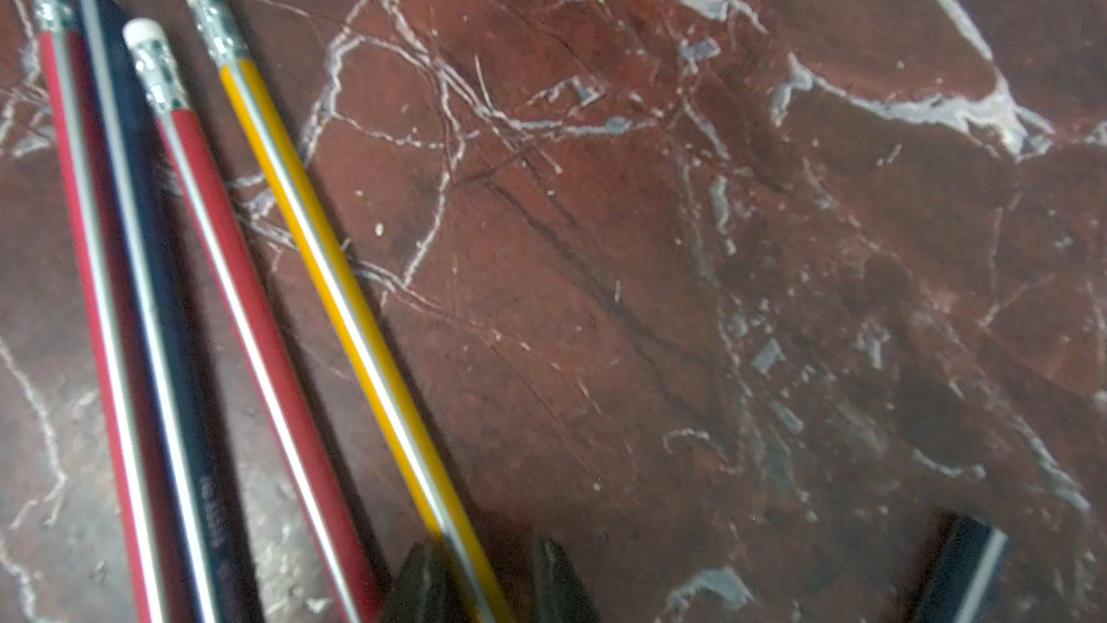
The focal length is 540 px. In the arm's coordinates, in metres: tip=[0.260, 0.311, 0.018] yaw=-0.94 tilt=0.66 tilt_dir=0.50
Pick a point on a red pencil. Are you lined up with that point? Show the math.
Red pencil: at (247, 291)
Spot straight below the gripper: (485, 561)
Offset right in the picture ≈ -0.046 m
Offset up in the picture ≈ 0.046 m
Picture right, in the arm's axes = (cos(yaw), sin(yaw)) = (cos(-0.94), sin(-0.94)) = (0.590, -0.808)
Picture up, in the arm's axes = (-sin(yaw), cos(yaw)) = (0.808, 0.590)
Move = offset right · picture right + offset up · picture up = -0.046 · (0.590, -0.808) + 0.046 · (0.808, 0.590) = (0.010, 0.064) m
Target = tip + move = (0.260, 0.311) + (0.010, 0.064) = (0.270, 0.375) m
Distance to move = √(0.010² + 0.064²) = 0.065 m
Lined up (within 0.02 m)? 0.065 ≥ 0.02, so no
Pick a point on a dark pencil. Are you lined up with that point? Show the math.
Dark pencil: at (156, 259)
Spot straight below the gripper: (485, 561)
Offset right in the picture ≈ -0.062 m
Offset up in the picture ≈ 0.052 m
Picture right, in the arm's axes = (cos(yaw), sin(yaw)) = (cos(-0.94), sin(-0.94)) = (0.590, -0.808)
Picture up, in the arm's axes = (-sin(yaw), cos(yaw)) = (0.808, 0.590)
Move = offset right · picture right + offset up · picture up = -0.062 · (0.590, -0.808) + 0.052 · (0.808, 0.590) = (0.005, 0.081) m
Target = tip + move = (0.260, 0.311) + (0.005, 0.081) = (0.265, 0.392) m
Distance to move = √(0.005² + 0.081²) = 0.081 m
Lined up (within 0.02 m)? 0.081 ≥ 0.02, so no
